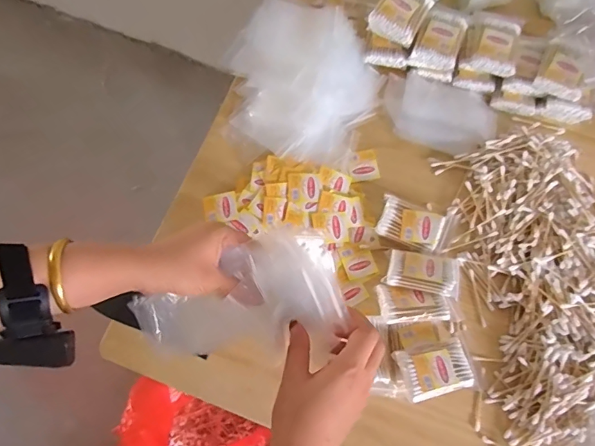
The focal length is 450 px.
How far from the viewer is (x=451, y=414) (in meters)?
0.489

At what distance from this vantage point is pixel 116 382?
38.43 inches

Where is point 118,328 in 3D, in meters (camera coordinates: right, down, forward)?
(-0.210, 0.123, 0.505)

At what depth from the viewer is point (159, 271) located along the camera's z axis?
15.01 inches

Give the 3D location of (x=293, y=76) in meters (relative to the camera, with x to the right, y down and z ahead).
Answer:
(-0.007, -0.186, 0.598)

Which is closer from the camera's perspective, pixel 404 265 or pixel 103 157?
pixel 404 265

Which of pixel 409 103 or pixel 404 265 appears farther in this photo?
pixel 409 103

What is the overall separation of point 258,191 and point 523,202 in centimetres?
31.9

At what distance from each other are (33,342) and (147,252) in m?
0.124

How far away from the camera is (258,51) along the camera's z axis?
0.624 m

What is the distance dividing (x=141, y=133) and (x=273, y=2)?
661 millimetres

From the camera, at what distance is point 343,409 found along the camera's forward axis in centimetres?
34.2

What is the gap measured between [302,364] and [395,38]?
1.441 ft

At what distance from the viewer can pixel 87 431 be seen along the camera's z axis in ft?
3.017

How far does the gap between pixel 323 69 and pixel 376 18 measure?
3.72 inches

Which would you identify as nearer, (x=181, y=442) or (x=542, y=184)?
(x=542, y=184)

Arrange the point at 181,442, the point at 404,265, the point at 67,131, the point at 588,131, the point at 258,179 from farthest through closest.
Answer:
the point at 67,131 > the point at 181,442 > the point at 588,131 > the point at 258,179 > the point at 404,265

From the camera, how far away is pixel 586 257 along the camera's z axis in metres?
0.524

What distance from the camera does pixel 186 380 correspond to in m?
0.479

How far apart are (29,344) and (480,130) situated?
566mm

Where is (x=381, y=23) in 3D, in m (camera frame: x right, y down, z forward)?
(0.105, -0.251, 0.607)

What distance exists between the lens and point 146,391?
0.709 meters

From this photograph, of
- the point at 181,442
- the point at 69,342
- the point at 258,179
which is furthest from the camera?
the point at 181,442
